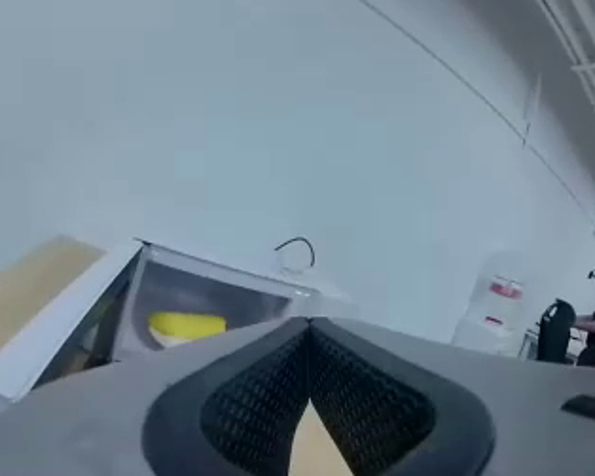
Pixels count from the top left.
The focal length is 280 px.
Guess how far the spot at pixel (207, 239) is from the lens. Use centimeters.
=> 96.4 cm
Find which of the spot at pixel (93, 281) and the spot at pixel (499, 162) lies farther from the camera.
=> the spot at pixel (499, 162)
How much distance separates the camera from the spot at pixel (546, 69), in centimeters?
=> 155.3 cm
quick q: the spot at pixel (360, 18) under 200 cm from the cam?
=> yes
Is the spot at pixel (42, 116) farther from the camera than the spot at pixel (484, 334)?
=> no
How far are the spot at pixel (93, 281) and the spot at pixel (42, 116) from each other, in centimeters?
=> 82.8 cm
